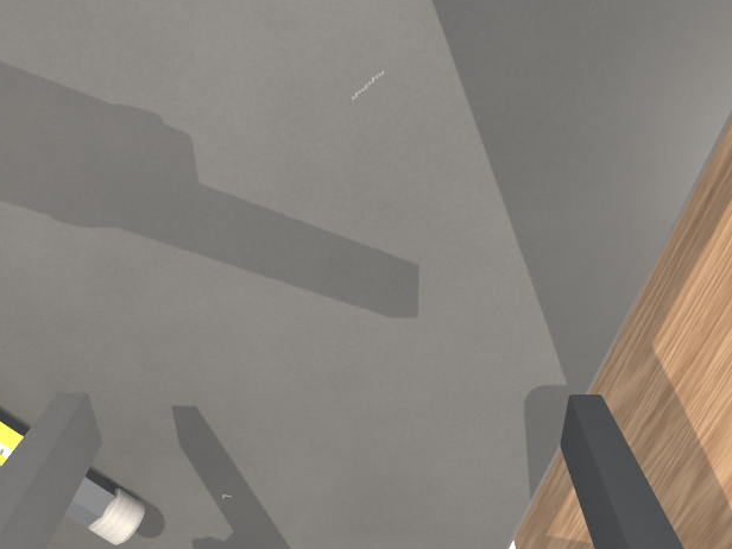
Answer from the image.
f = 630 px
* **pixel (18,0) depth:** 0.104 m
* **closer to camera (pixel (710,424) vs pixel (176,505)):** pixel (176,505)
* **pixel (254,315) depth from viewpoint:** 0.132 m
* **pixel (272,38) z distance from camera:** 0.105 m
* **camera range to pixel (481,113):** 0.110 m
* **camera depth of pixel (12,131):** 0.114 m
* **straight-line distance pixel (18,0) to pixel (481,113):** 0.079 m
